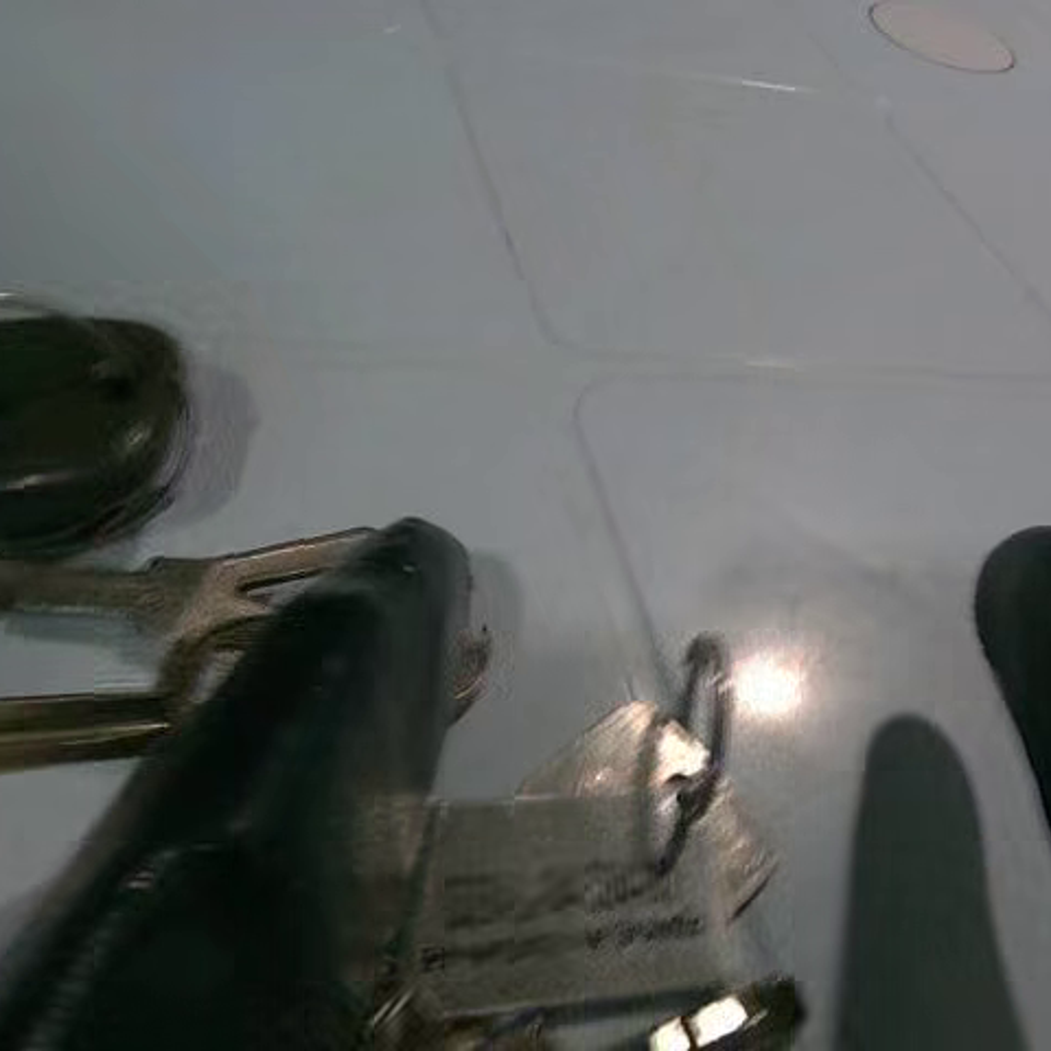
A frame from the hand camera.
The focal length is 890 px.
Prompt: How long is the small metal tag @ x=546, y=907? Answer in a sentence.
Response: It's 3.0 cm long.

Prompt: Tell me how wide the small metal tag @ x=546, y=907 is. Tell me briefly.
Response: Somewhere near 2.0 cm.

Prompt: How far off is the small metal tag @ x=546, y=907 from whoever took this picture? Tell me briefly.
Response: Maybe 8.9 cm.

